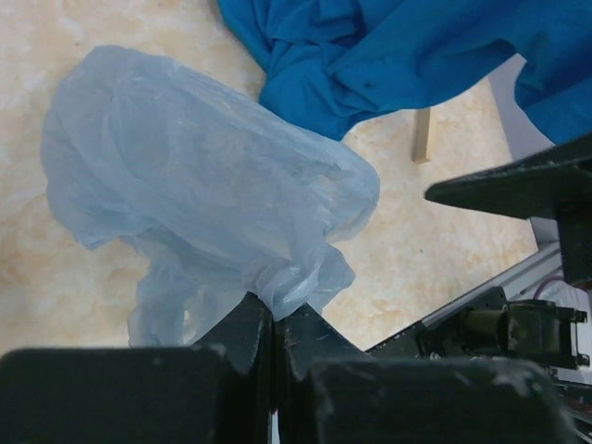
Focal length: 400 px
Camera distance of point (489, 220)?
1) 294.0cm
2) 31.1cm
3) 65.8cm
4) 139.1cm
3
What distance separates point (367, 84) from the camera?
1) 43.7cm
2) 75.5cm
1
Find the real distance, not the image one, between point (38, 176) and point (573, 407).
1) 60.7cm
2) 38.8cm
2
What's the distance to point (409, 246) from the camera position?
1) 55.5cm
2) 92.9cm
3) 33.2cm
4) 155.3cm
1
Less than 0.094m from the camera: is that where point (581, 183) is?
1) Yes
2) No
2
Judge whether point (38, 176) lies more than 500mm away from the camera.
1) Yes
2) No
2
